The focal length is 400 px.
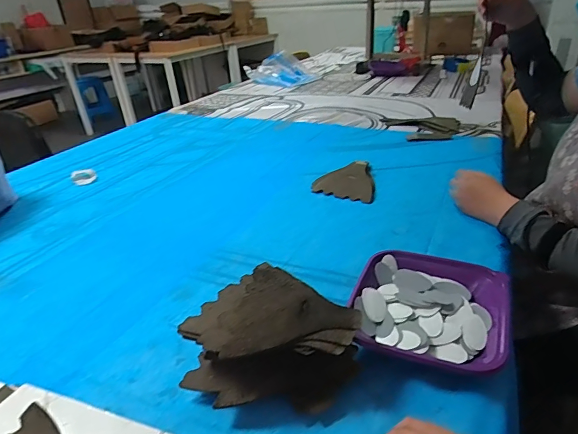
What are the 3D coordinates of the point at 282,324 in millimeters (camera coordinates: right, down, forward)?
(-5, 108, 404)

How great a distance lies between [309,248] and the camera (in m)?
0.665

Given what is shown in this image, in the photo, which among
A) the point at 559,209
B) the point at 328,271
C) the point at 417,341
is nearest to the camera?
the point at 417,341

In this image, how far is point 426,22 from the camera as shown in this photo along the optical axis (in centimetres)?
184.8

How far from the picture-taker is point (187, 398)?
1.428 ft

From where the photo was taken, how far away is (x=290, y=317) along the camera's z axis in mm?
412

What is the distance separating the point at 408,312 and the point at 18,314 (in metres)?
0.528

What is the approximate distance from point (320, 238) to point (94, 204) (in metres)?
0.488

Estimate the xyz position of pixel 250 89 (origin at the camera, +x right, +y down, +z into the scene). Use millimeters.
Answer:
(-166, -569, 1796)

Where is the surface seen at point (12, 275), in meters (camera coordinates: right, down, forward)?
(-0.430, 0.091, 0.661)

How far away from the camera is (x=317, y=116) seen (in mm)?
1317

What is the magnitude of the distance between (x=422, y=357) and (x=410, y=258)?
173 mm

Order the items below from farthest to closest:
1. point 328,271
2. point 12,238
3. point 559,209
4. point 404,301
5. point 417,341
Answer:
point 12,238
point 559,209
point 328,271
point 404,301
point 417,341

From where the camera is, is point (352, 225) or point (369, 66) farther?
point (369, 66)

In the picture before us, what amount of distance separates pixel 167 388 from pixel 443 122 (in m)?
1.049

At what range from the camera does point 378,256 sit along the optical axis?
0.551 m

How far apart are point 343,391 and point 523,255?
41.3 cm

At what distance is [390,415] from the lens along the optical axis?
1.283 feet

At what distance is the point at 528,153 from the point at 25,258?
3.967 feet

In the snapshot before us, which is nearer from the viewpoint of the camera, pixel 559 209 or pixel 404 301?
pixel 404 301

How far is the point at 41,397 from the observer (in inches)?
17.39

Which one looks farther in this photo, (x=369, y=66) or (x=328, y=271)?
(x=369, y=66)

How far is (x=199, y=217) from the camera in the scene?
76.8cm
